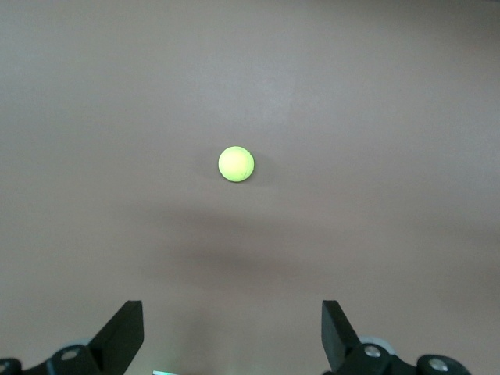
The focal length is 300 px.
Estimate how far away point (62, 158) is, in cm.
59.8
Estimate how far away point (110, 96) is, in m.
0.578
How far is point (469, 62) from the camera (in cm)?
55.8
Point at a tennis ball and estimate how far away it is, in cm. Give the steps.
Location: (235, 159)
Edges: (219, 164), (254, 164)
Span in the image = 254 − 219 = 35 px
Actual span ≈ 6.5 cm
Distance = focal length × actual span / span in the image = 300 × 6.5 / 35 = 55.7 cm
